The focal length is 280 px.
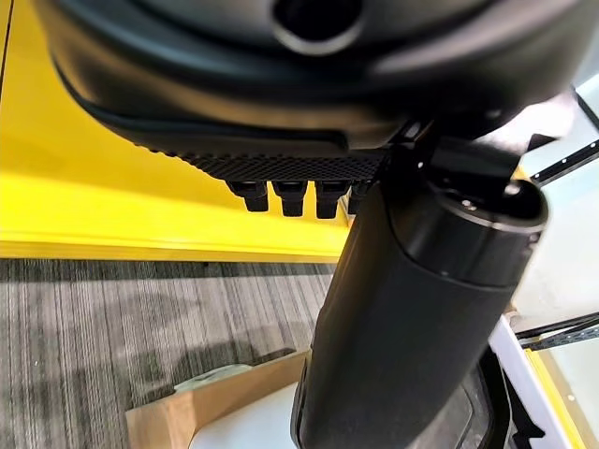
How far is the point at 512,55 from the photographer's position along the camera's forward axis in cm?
4.3

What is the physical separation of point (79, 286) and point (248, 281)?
0.331m

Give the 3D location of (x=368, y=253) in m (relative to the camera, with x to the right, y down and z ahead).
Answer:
(0.013, 0.004, 0.068)

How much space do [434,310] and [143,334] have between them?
590mm

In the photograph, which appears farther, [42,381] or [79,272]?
[79,272]

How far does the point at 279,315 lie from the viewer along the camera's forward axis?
72.4 centimetres

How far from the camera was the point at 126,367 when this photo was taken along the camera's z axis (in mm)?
479

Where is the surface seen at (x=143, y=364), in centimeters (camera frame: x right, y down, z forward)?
(-30.3, 22.3, 49.6)

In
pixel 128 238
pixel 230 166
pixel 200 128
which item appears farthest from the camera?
pixel 128 238

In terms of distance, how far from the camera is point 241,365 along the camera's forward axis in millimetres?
597

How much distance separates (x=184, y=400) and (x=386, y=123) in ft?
1.575

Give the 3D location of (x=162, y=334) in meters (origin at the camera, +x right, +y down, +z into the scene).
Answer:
(-0.291, 0.184, 0.536)

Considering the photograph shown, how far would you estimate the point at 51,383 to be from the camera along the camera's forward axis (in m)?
0.410

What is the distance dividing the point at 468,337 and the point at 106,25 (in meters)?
0.091

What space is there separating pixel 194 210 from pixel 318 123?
448 millimetres

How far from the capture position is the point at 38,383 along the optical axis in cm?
40.3

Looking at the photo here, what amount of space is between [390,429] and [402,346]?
0.032m

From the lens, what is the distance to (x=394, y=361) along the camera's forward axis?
0.071 meters

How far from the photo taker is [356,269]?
0.071 m

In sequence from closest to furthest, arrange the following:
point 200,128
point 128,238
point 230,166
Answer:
point 200,128, point 230,166, point 128,238

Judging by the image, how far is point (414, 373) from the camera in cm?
7.2

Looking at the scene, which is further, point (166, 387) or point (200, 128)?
point (166, 387)

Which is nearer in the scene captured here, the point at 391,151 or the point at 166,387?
the point at 391,151
